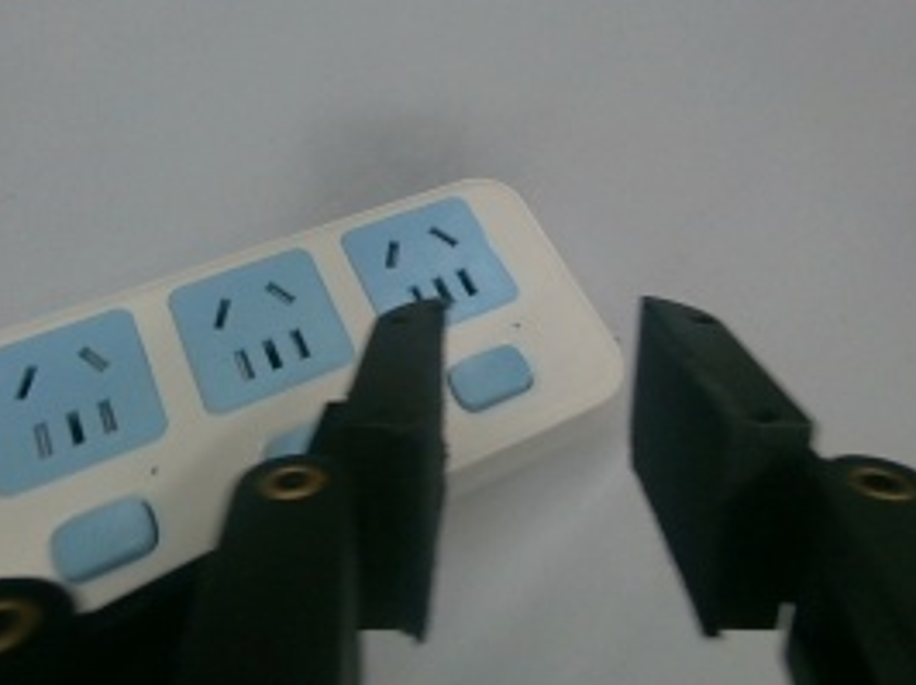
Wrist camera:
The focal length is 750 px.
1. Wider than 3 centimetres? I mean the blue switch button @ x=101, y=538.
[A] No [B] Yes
A
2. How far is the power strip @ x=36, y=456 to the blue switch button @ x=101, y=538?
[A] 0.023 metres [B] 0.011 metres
A
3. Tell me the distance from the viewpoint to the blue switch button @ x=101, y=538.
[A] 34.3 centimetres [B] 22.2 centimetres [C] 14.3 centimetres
C
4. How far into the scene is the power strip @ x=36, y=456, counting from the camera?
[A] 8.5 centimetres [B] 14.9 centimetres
B
